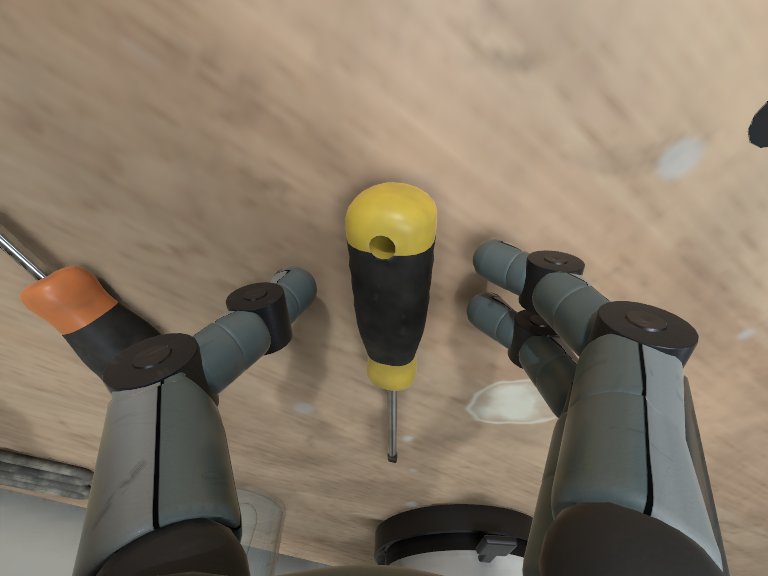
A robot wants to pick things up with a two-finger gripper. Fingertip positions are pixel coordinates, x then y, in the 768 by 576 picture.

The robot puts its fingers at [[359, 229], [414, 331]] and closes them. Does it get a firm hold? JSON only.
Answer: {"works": false, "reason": "too_narrow"}

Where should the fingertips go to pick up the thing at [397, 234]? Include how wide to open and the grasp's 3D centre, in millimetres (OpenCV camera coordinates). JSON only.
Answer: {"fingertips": [[333, 290], [448, 292]], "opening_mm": 53, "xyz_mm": [3, 2, 146]}

